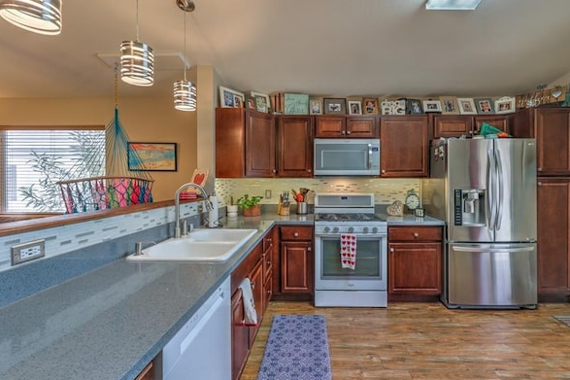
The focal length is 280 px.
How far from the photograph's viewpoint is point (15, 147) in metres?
3.95

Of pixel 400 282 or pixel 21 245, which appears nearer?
pixel 21 245

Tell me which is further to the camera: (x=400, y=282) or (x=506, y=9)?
(x=400, y=282)

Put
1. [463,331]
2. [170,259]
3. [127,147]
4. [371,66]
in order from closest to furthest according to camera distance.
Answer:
[170,259]
[463,331]
[371,66]
[127,147]

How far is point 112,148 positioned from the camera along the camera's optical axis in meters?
3.78

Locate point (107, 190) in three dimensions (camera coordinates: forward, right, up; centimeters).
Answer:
(216, -134, -1)

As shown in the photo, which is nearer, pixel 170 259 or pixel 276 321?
pixel 170 259

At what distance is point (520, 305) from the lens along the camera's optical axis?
2.77m

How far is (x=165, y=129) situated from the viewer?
387 cm

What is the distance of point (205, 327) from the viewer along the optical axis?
43.5 inches

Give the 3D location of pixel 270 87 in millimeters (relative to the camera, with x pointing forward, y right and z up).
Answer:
(3331, -169, 1201)

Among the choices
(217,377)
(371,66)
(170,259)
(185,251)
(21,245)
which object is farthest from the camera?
(371,66)

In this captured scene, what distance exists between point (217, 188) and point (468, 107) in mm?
3193

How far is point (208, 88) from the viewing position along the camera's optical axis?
2.96 meters

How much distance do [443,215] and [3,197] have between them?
5589 millimetres

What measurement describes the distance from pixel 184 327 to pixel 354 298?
2342 mm

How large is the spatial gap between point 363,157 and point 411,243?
1.08m

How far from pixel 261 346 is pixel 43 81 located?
3.78 metres

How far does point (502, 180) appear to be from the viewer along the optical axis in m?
2.74

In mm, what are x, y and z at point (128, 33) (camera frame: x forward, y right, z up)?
(2366, -1284, 1285)

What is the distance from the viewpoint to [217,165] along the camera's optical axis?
10.1 feet

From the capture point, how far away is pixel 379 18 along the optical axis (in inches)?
83.8

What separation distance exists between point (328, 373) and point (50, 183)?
4226 mm
